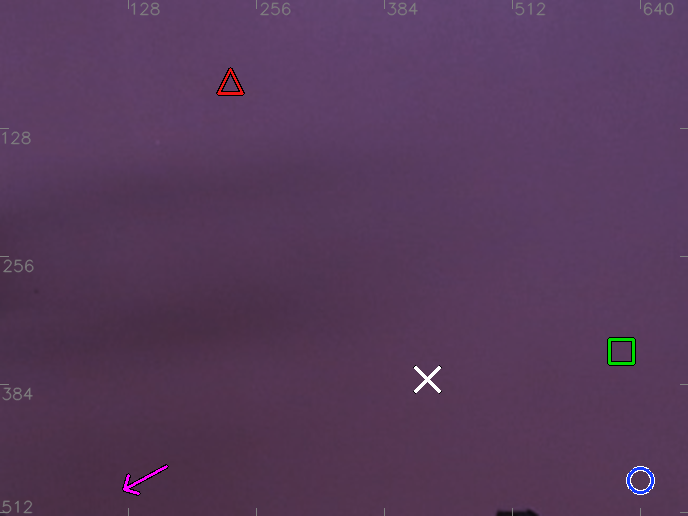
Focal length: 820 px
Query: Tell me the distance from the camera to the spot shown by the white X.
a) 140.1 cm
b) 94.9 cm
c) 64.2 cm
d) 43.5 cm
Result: c)
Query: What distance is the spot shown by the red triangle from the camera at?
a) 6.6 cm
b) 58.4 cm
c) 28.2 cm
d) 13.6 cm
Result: b)
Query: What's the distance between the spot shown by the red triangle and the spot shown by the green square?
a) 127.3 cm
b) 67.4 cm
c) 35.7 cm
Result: c)
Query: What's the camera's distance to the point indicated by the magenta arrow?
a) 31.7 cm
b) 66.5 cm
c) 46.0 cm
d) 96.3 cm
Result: b)
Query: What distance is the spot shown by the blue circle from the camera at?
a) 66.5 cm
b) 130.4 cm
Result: a)
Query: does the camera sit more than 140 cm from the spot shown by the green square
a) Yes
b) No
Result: b)
